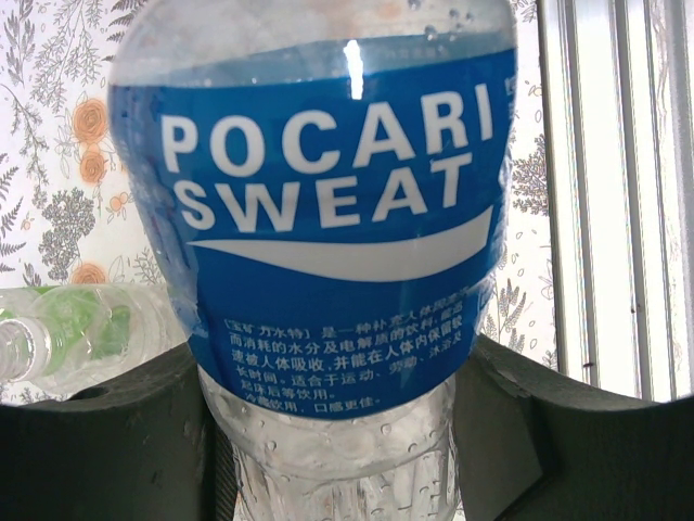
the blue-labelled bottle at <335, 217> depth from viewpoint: 6 centimeters
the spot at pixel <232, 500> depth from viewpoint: 11 centimeters
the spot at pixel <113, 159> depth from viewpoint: 37 centimeters
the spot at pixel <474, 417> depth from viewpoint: 10 centimeters
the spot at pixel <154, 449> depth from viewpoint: 7 centimeters
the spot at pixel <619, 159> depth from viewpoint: 27 centimeters
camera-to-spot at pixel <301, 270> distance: 6 centimeters
